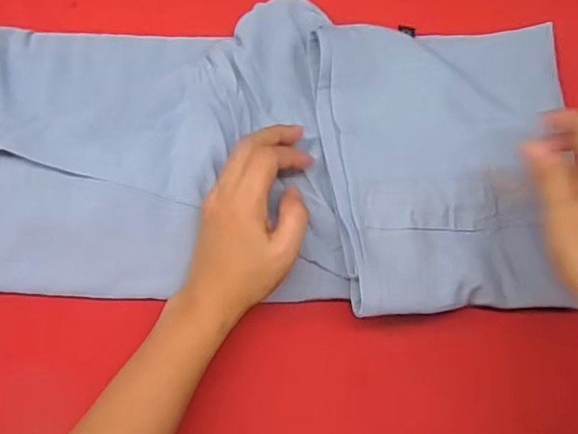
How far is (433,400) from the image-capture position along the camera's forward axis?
1.411 ft

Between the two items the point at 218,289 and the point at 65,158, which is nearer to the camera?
the point at 218,289

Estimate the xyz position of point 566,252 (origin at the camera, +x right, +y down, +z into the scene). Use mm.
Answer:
(158, 21, 328)

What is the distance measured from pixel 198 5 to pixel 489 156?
0.927 ft

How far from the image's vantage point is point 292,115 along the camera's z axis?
0.435m

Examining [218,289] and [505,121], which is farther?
[505,121]

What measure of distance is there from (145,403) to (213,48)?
267mm

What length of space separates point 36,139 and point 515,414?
420mm

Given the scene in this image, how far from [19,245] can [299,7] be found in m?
0.283

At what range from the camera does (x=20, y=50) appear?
0.443 meters

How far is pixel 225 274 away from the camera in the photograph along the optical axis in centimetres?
36.8

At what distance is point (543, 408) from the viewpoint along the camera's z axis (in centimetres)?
42.0

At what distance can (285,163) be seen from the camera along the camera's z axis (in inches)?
14.89

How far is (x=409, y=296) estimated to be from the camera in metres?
0.390

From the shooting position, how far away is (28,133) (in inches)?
16.70

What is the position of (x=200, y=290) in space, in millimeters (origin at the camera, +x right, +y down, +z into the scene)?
(-60, 50, 373)

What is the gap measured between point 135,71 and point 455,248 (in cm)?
28.4

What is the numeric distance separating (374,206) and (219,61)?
0.163 meters

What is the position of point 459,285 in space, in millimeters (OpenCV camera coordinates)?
(122, 49, 407)

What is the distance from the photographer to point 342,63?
42.4 cm
